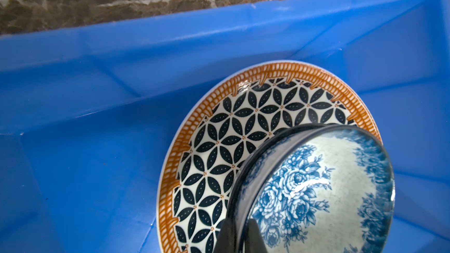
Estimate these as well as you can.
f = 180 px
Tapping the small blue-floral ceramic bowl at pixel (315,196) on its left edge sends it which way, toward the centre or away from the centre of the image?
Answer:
Away from the centre.
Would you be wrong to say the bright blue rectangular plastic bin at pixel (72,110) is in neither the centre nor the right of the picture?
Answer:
No.
